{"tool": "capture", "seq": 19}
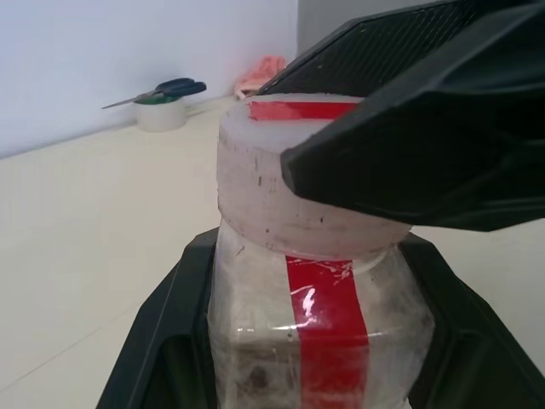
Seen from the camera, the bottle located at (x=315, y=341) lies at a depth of 5 cm.
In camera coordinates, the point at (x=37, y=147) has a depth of 50 cm.
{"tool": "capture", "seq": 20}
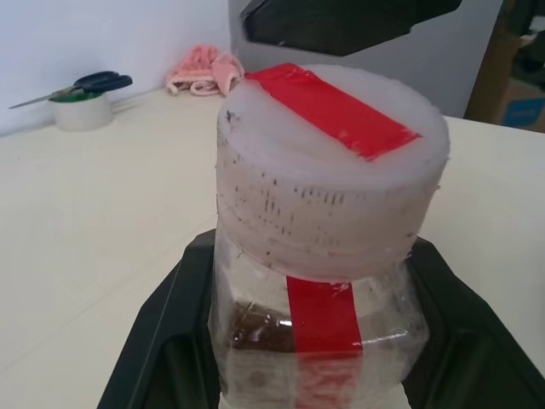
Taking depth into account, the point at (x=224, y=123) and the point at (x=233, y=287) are 3 cm apart.
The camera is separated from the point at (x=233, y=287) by 6 cm.
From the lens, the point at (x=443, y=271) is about 7 cm away.
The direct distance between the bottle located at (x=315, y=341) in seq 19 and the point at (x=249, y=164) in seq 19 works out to 3 cm.
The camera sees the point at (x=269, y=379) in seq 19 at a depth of 6 cm.
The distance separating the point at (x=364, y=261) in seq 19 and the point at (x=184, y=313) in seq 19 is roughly 3 cm.
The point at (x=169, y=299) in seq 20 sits 6 cm from the camera.
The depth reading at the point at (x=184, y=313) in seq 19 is 6 cm.
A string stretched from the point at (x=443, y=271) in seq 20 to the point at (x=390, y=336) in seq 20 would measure 2 cm.
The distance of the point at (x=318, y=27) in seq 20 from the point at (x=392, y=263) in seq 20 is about 6 cm.
